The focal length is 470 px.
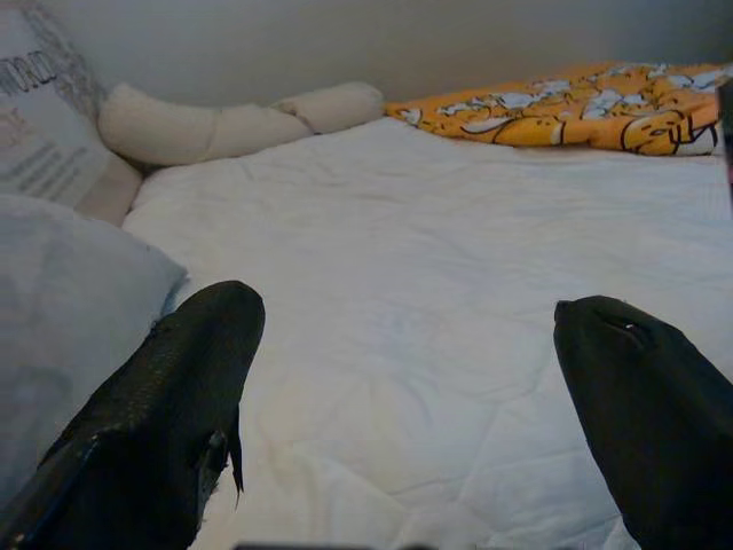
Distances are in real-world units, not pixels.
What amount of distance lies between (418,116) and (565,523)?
1.069 metres

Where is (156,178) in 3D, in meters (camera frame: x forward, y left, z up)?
(1.122, 0.510, 0.239)

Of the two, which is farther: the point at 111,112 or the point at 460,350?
the point at 111,112

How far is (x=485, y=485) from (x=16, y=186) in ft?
2.418

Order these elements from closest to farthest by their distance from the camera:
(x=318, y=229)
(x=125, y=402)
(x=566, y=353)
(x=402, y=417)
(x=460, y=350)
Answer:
(x=125, y=402) → (x=566, y=353) → (x=402, y=417) → (x=460, y=350) → (x=318, y=229)

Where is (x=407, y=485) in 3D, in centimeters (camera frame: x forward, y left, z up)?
(34.6, -2.8, -15.2)

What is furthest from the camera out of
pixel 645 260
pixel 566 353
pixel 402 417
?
pixel 645 260

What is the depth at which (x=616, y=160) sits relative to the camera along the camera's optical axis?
80.3 centimetres

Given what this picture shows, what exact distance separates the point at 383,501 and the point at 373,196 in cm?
56.9

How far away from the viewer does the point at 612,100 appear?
110.8 centimetres

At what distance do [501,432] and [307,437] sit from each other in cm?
15.3

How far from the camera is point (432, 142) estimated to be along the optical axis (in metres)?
1.052

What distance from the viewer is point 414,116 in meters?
1.232

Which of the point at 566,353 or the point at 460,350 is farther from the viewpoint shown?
the point at 460,350

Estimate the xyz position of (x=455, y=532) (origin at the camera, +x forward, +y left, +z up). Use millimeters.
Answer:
(330, -60, -179)

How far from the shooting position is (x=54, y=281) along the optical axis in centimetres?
38.0

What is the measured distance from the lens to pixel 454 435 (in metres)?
0.368

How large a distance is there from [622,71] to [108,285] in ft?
4.878

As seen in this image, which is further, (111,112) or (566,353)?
(111,112)

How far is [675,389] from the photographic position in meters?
0.067

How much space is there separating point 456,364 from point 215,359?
14.58 inches

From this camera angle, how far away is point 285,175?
38.77 inches

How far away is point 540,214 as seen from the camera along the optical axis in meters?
0.667
